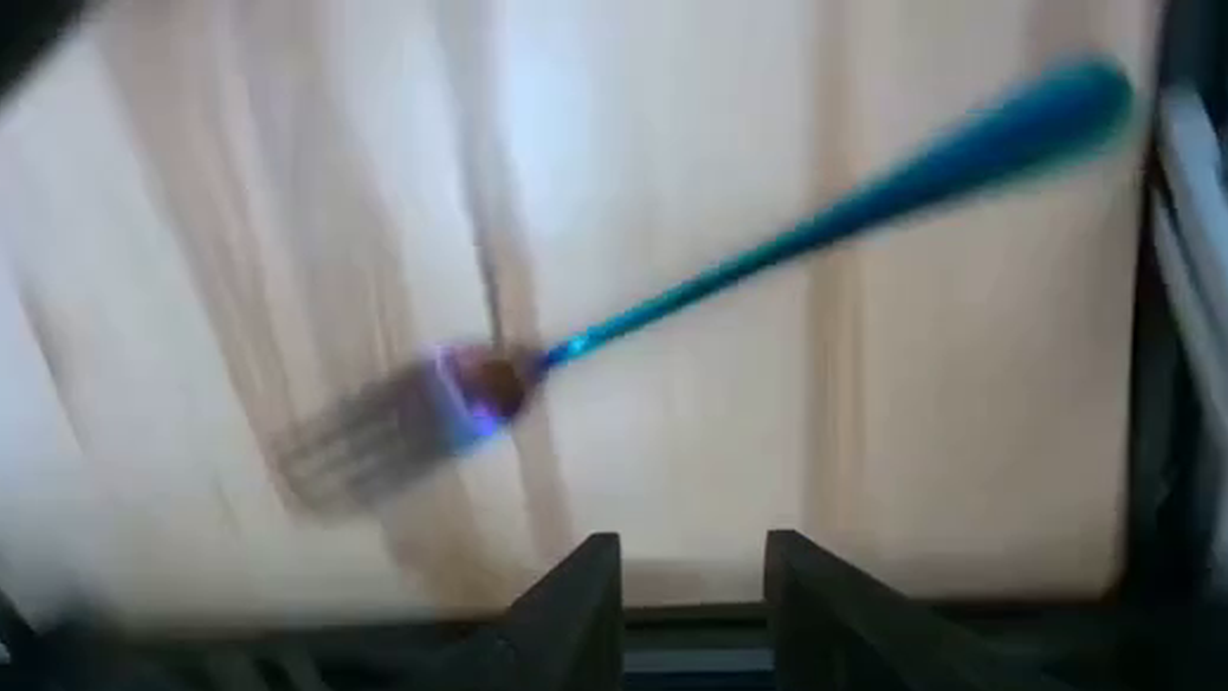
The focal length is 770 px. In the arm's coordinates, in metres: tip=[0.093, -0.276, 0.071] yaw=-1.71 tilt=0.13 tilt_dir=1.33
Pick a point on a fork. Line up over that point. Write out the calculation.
Fork: at (422, 415)
Where the gripper would land: (719, 381)
Offset right in the image: about -0.082 m
Offset up in the image: about -0.012 m
Image right, in the arm's axes = (cos(yaw), sin(yaw)) = (cos(-1.71), sin(-1.71)) = (-0.139, -0.990)
Image up, in the arm's axes = (-sin(yaw), cos(yaw)) = (0.990, -0.139)
Move = offset right * image right + offset up * image up = -0.082 * (-0.139, -0.990) + (-0.012) * (0.990, -0.139) = (0.000, 0.083) m
Goal = tip + move = (0.093, -0.276) + (0.000, 0.083) = (0.093, -0.193) m
Length of the move = sqrt(0.000^2 + 0.083^2) = 0.083 m
Lined up to begin with (within 0.02 m)? 0.083 >= 0.02, so no
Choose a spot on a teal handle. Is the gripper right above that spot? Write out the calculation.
Teal handle: at (1054, 121)
Where the gripper would land: (719, 381)
Offset right in the image: about 0.076 m
Offset up in the image: about 0.064 m
Image right, in the arm's axes = (cos(yaw), sin(yaw)) = (cos(-1.71), sin(-1.71)) = (-0.139, -0.990)
Image up, in the arm's axes = (-sin(yaw), cos(yaw)) = (0.990, -0.139)
Move = offset right * image right + offset up * image up = 0.076 * (-0.139, -0.990) + 0.064 * (0.990, -0.139) = (0.053, -0.084) m
Goal = tip + move = (0.093, -0.276) + (0.053, -0.084) = (0.146, -0.360) m
Length of the move = sqrt(0.053^2 + (-0.084)^2) = 0.099 m
Lined up (within 0.02 m)? 0.099 >= 0.02, so no
